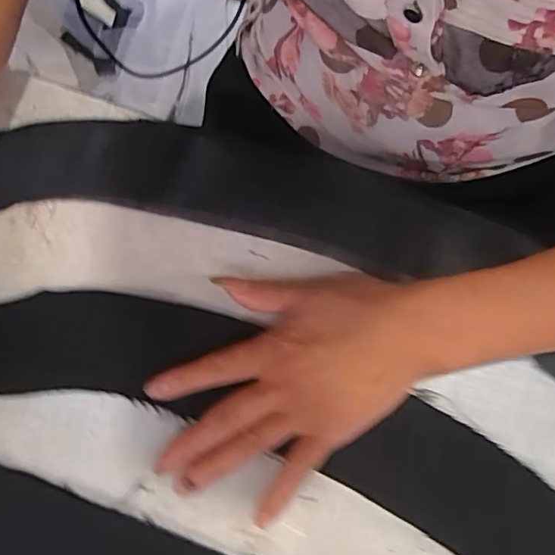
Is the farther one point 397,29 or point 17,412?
point 17,412

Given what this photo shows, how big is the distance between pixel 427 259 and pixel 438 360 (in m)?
0.07

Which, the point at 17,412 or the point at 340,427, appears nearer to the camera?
the point at 340,427

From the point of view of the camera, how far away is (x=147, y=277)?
34.9 centimetres

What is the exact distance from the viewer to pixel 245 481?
12.68 inches

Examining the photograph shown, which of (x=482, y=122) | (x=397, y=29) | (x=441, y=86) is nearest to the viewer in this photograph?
(x=397, y=29)

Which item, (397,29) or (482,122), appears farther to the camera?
(482,122)

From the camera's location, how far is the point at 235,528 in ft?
1.06

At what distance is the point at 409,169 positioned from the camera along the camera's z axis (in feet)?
1.43

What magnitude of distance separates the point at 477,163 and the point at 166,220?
23.0cm

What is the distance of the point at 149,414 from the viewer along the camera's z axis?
0.34 meters

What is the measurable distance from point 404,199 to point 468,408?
0.13 meters

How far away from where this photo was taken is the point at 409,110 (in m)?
0.36

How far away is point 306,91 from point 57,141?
7.22 inches

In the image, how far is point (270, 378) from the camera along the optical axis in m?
0.30

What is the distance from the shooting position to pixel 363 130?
1.302 feet

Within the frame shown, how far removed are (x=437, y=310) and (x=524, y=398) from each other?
89mm

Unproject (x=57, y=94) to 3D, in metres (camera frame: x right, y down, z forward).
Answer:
(-0.146, -0.123, 0.369)

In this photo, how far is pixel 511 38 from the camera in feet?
0.80

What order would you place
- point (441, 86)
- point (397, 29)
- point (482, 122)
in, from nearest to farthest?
point (397, 29) → point (441, 86) → point (482, 122)

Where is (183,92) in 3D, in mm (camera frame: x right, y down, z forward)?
(-129, -260, 758)

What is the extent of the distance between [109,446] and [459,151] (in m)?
0.30

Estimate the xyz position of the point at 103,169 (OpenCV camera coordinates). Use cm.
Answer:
(-11.1, -7.1, 35.8)
